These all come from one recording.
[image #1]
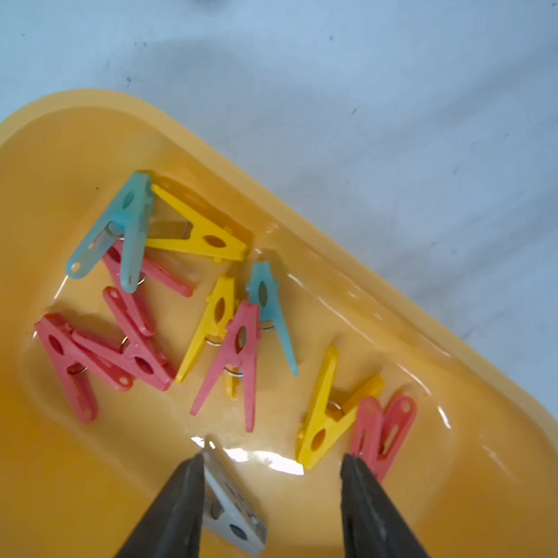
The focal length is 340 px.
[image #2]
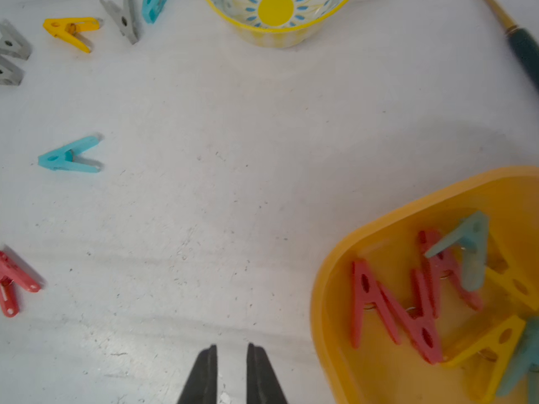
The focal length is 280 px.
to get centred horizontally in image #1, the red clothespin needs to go left.
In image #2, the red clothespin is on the left.
